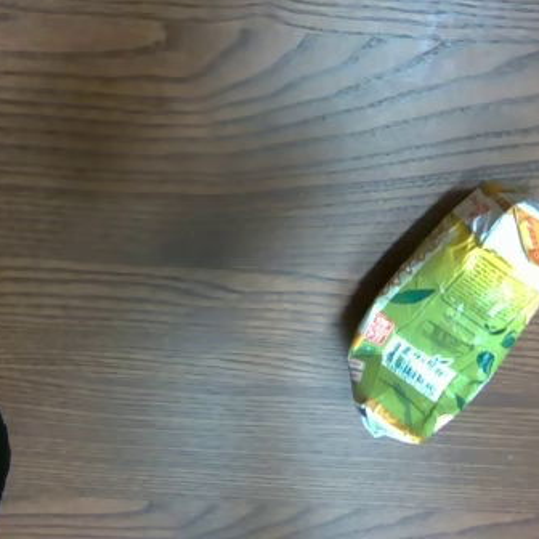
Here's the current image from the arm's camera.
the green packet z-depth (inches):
9.6
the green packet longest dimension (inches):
5.6
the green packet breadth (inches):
2.5
